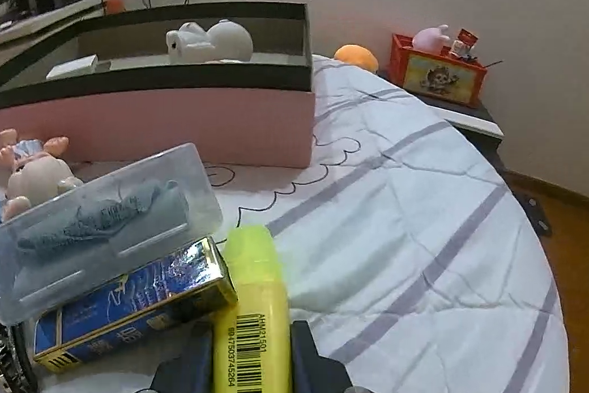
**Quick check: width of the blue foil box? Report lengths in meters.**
0.022 metres

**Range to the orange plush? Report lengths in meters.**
0.920 metres

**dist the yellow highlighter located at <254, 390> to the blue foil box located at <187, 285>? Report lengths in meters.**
0.037 metres

